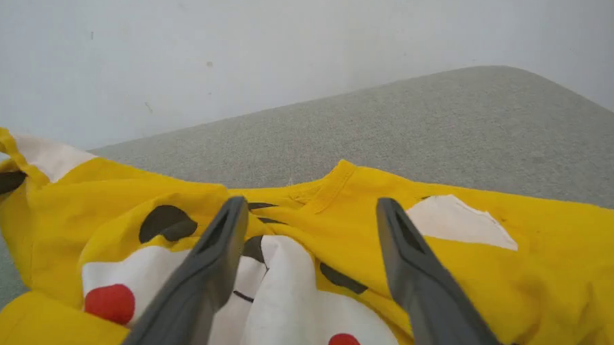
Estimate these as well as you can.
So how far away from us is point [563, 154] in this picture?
The camera is 27.0 centimeters from point [563, 154].

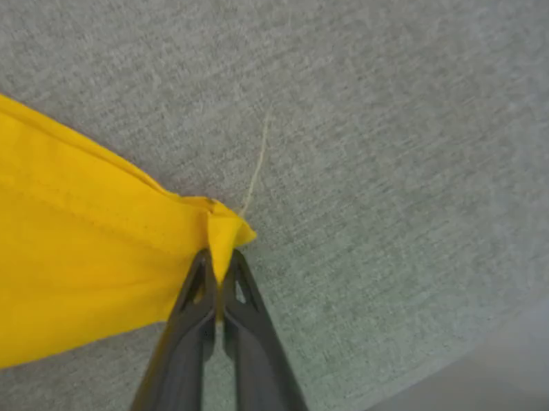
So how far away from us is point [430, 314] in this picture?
The camera is 12.1 centimeters from point [430, 314].

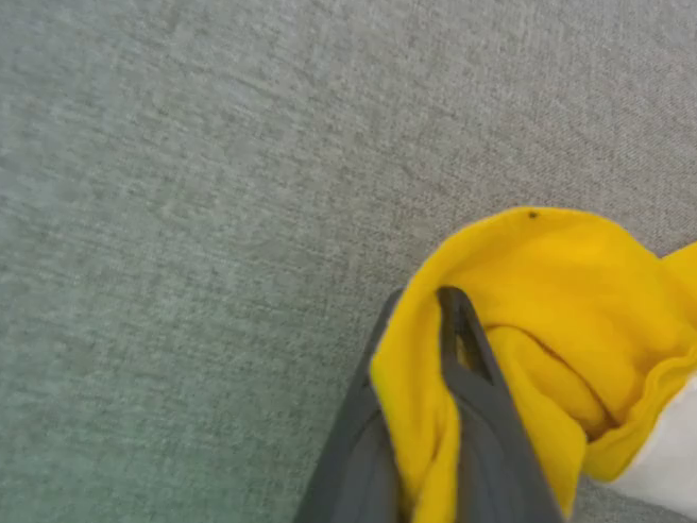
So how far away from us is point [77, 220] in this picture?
The camera is 10.2 centimeters from point [77, 220].

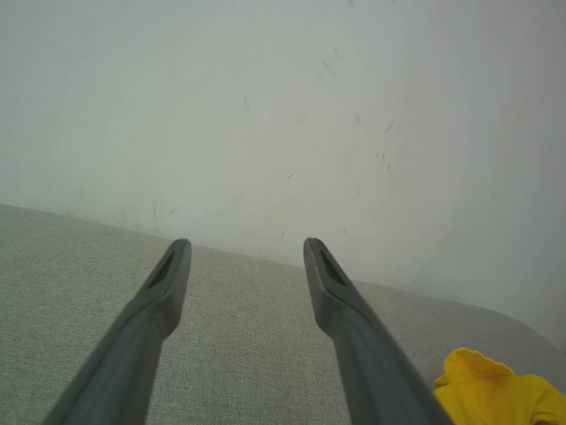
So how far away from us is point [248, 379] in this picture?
The camera is 25.1 centimeters from point [248, 379].

